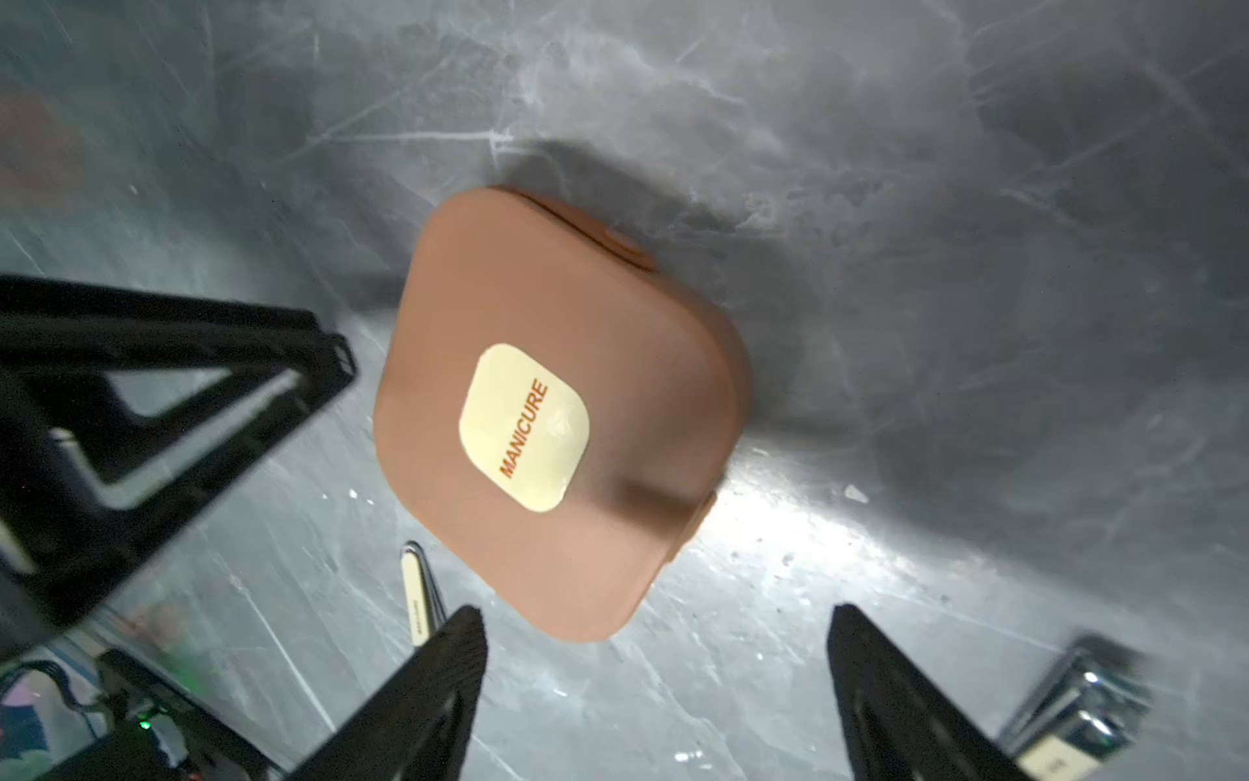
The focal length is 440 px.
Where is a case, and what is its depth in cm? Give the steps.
Location: (559, 405)
Endpoints: (403, 297), (700, 521)
Size in pixels = sqrt((700 - 403)^2 + (521 - 297)^2) = 372 px
Physical size: about 10.2 cm
Distance = focal length * physical size / size in pixels = 440 * 10.2 / 372 = 12.1 cm
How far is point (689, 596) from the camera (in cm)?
14.5
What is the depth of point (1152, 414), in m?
0.096
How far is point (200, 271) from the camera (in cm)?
21.9
